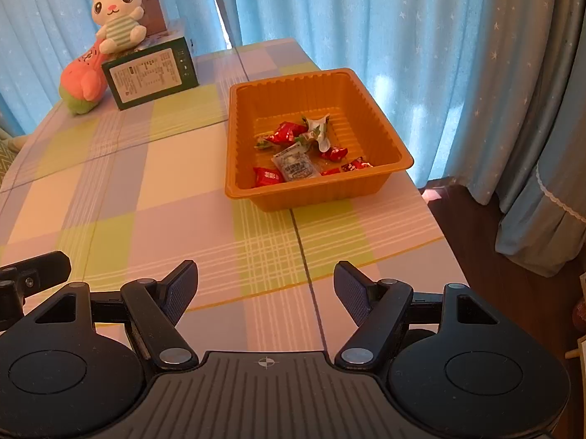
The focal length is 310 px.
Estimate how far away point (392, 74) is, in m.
0.947
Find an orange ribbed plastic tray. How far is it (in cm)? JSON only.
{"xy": [360, 127], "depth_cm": 45.3}
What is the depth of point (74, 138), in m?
0.629
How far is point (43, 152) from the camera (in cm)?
62.1
